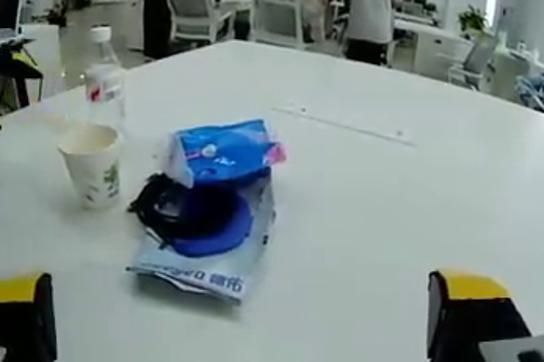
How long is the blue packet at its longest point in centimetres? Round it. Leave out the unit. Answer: 13
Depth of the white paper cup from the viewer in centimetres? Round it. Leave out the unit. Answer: 33
